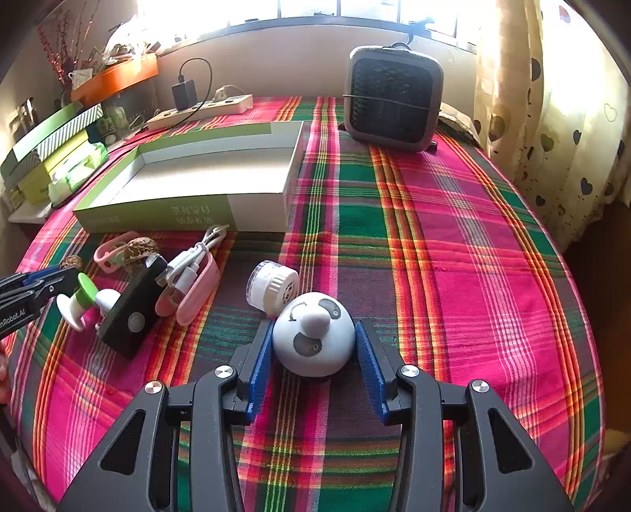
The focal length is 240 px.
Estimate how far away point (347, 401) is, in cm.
10.5
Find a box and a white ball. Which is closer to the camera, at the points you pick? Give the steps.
Box: at (235, 177), depth ≈ 22.5 cm
White ball: at (314, 329), depth ≈ 10.4 cm
Comparison: 10.4 < 22.5
Closer to the camera: white ball
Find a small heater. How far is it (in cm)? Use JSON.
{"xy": [393, 95], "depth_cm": 21.5}
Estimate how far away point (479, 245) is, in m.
0.169
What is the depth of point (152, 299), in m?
0.122
